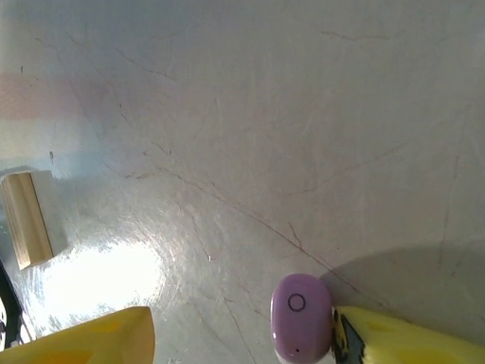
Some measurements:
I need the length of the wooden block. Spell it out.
sixty-one millimetres
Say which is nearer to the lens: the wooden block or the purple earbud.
the purple earbud
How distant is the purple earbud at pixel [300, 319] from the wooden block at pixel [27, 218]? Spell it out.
two hundred eleven millimetres
